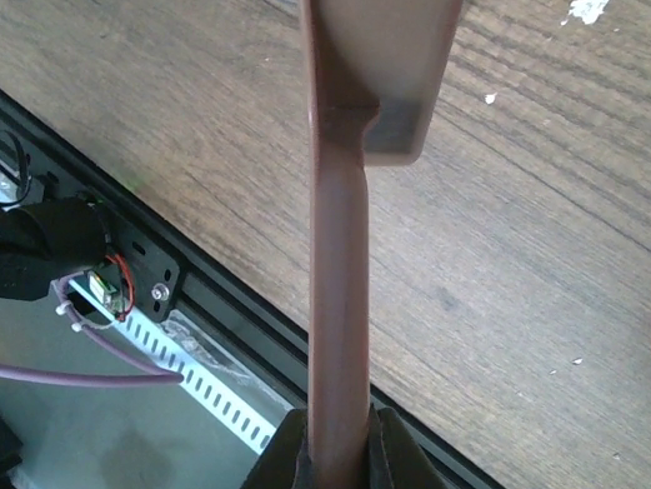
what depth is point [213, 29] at The camera is 13.1 in from point [213, 29].
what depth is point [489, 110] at The camera is 10.4 in from point [489, 110].
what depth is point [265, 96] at The camera is 12.9 in from point [265, 96].
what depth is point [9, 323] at The camera is 21.7 in from point [9, 323].
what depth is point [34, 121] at The camera is 17.5 in from point [34, 121].
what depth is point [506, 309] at The camera is 11.3 in from point [506, 309].
